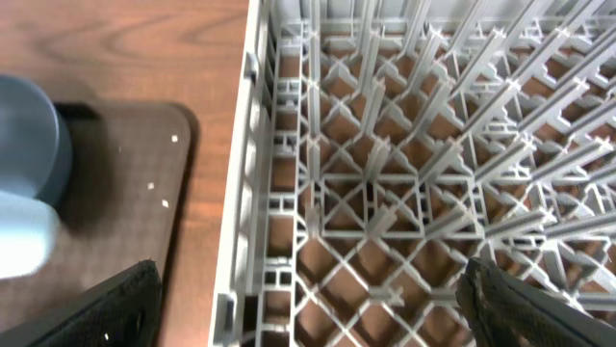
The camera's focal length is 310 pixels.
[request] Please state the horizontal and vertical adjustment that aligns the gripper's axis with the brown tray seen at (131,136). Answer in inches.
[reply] Left 7.6 inches / down 1.4 inches.
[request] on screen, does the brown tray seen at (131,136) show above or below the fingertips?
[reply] Above.
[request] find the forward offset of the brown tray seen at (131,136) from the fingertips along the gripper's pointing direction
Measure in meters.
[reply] 0.256 meters.
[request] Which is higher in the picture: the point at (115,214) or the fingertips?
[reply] The point at (115,214).
